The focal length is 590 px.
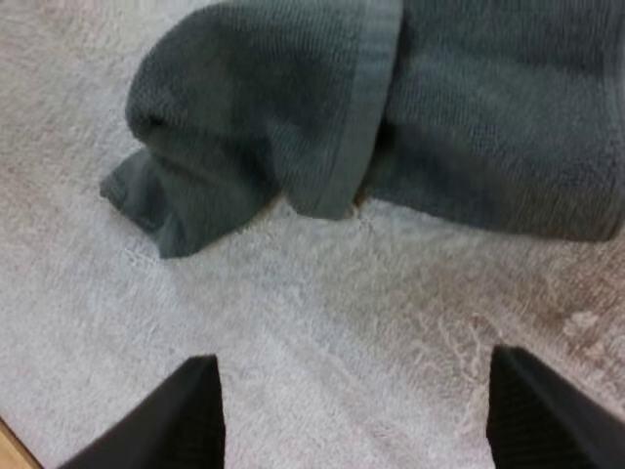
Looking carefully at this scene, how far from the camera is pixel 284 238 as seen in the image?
297mm

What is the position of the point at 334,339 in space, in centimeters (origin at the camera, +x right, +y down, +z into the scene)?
(0.7, 4.7, 28.9)

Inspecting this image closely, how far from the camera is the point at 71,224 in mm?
327

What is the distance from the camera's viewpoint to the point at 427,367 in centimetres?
27.7

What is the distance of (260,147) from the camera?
0.876ft

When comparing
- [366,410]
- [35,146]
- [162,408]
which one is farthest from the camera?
[35,146]

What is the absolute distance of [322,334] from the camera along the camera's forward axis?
0.952ft

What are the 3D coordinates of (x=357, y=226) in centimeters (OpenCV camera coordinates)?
(1.9, -0.8, 28.7)

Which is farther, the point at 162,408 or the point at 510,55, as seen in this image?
the point at 510,55

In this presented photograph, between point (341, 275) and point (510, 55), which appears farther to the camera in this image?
point (341, 275)

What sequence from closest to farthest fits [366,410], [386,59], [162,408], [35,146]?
[162,408], [386,59], [366,410], [35,146]

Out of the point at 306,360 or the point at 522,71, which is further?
the point at 306,360

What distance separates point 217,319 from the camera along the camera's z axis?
304mm

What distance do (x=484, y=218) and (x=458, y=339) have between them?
0.187ft

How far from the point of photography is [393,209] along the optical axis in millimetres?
282

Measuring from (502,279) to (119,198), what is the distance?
7.45 inches

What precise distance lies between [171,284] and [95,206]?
62 millimetres

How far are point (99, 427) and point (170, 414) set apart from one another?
25.9 centimetres

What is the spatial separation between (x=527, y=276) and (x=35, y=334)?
0.258m

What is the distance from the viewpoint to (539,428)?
10.0 centimetres

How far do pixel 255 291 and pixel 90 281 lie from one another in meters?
0.094

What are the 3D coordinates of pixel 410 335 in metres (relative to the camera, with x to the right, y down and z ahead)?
(0.043, 0.043, 0.279)

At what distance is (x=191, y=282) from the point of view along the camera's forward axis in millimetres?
308
